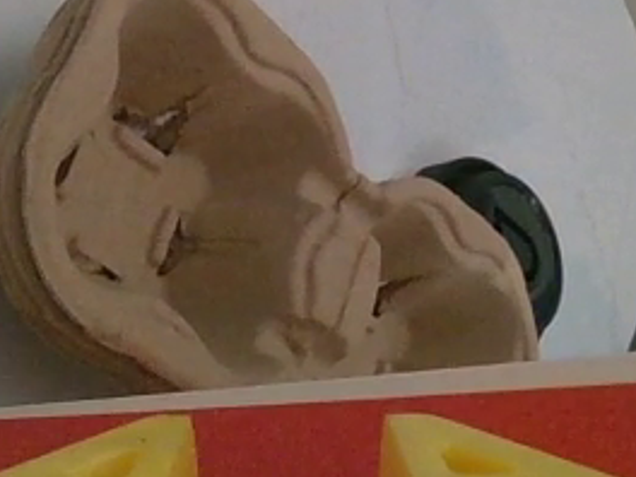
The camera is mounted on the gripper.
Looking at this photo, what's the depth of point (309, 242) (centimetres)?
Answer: 26.3cm
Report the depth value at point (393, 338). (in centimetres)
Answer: 34.9cm
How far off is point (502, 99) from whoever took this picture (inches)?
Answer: 19.6in
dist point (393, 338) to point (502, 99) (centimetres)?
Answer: 19.5cm
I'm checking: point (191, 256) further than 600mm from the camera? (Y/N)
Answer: N
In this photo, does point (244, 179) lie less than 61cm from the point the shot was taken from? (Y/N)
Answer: Y
